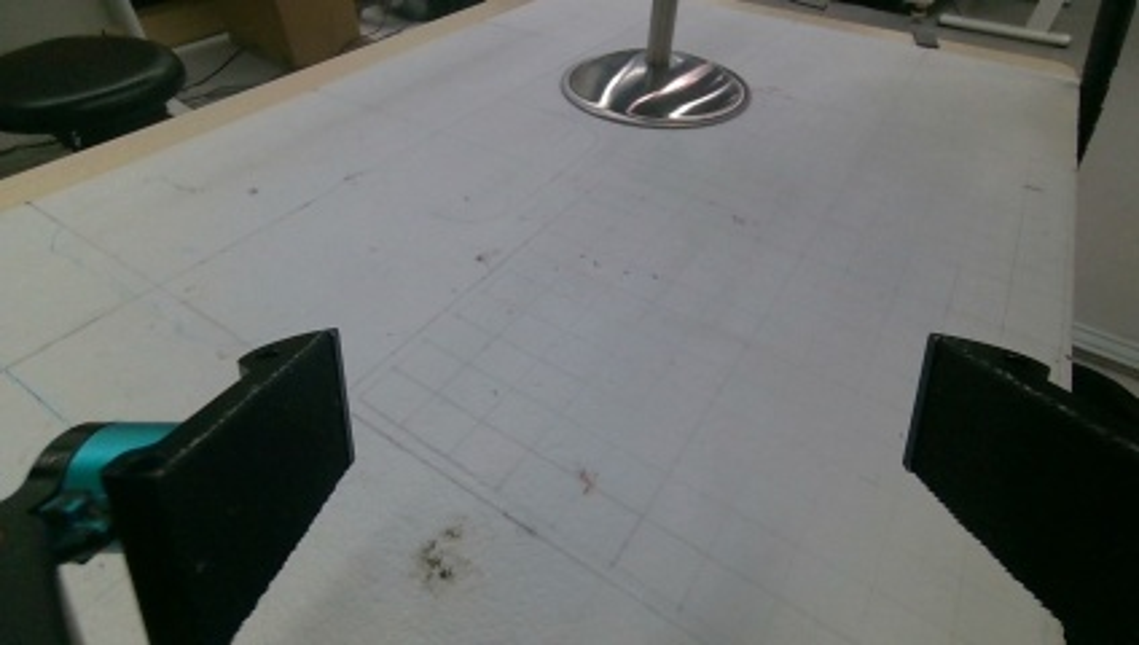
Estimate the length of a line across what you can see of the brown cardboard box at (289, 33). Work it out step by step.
Actual size ≈ 46.7 cm
Opposite edges: (232, 33), (358, 33)
Apparent size = 358 - 232 = 126 px
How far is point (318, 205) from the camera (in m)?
0.334
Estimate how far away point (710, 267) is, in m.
0.300
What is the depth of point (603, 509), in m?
0.201
